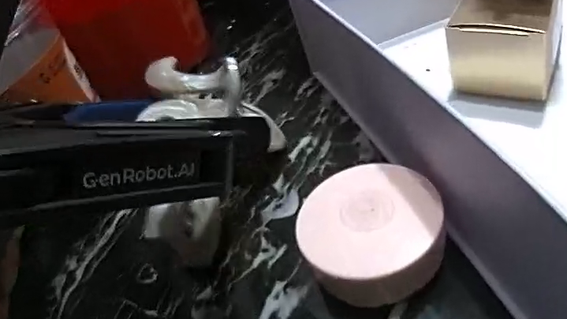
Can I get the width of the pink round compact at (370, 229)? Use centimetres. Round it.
5 centimetres.
